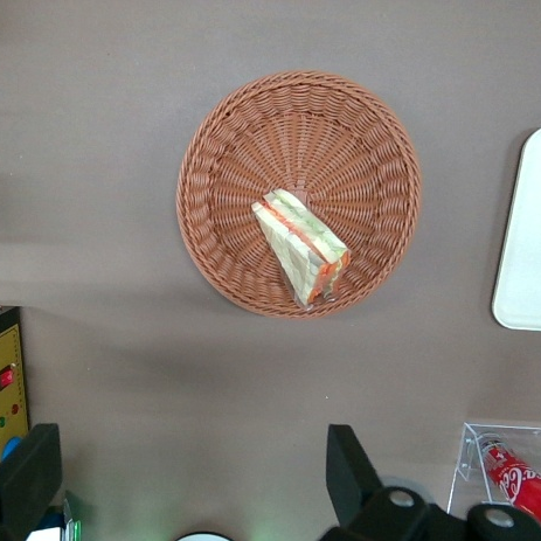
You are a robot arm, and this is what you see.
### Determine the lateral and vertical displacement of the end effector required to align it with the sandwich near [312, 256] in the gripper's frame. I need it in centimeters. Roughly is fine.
Move 10 centimeters right and 3 centimeters up.

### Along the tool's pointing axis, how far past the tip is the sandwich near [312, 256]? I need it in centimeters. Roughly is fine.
Estimated 33 centimeters.

